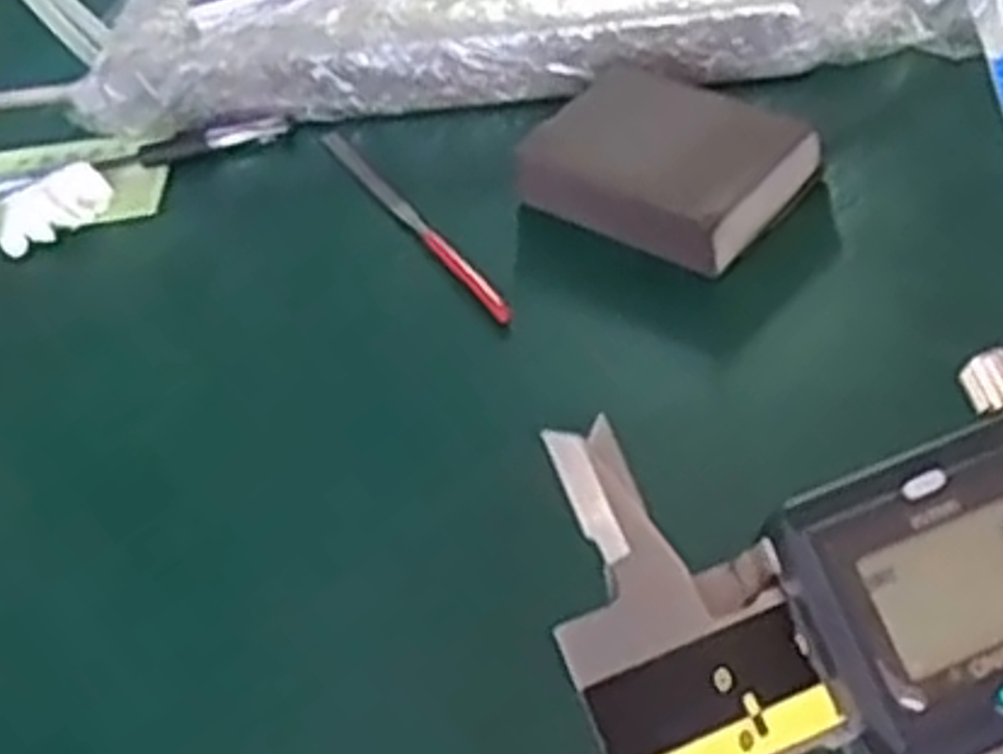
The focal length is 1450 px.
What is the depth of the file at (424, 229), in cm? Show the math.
Opposite edges: (327, 132), (510, 320)
True span ~ 10.2 cm
Span in pixels = sqrt((510 - 327)**2 + (320 - 132)**2) = 262 px
Depth = focal length * true span / span in pixels = 1450 * 10.2 / 262 = 56.5 cm
